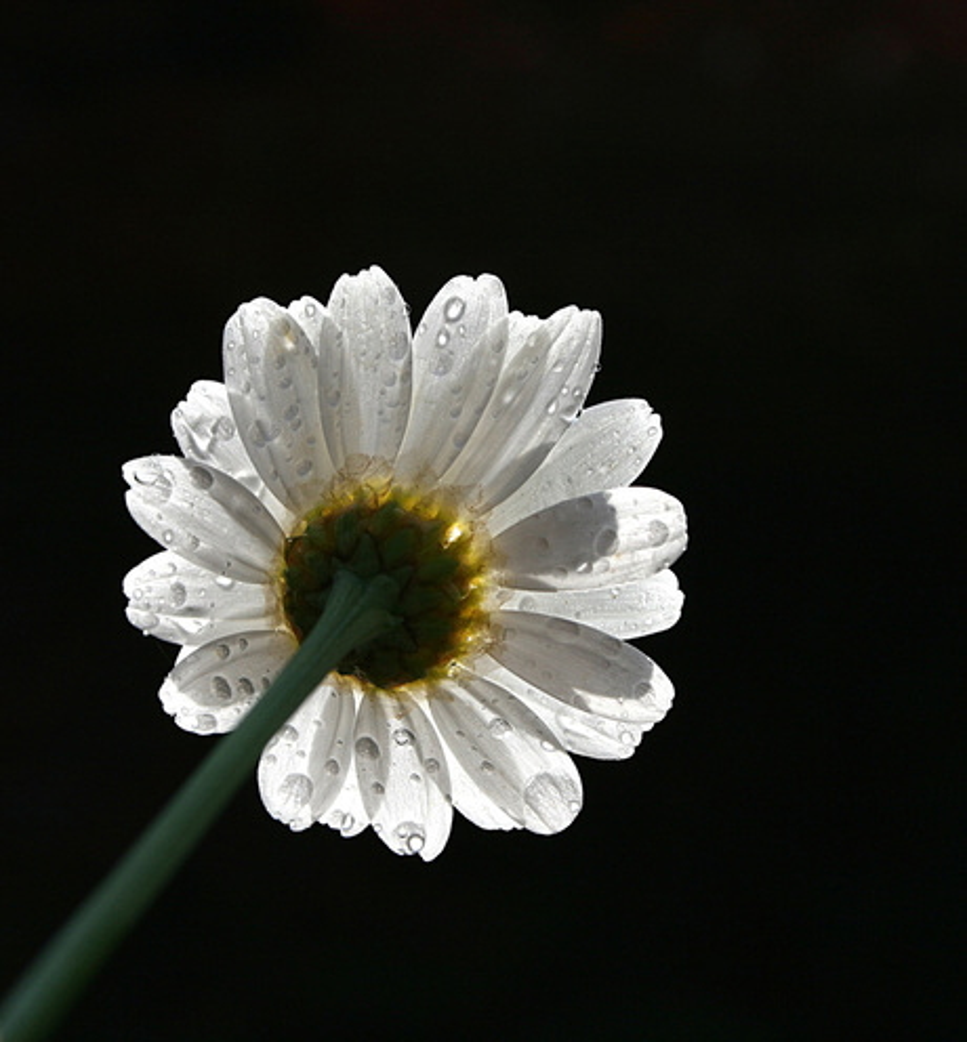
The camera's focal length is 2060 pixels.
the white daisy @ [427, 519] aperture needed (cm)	4.4
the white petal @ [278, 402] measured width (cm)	0.6
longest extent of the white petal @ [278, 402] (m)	0.015
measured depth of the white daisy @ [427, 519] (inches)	5.9
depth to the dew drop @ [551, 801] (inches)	6.1
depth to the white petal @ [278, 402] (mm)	146
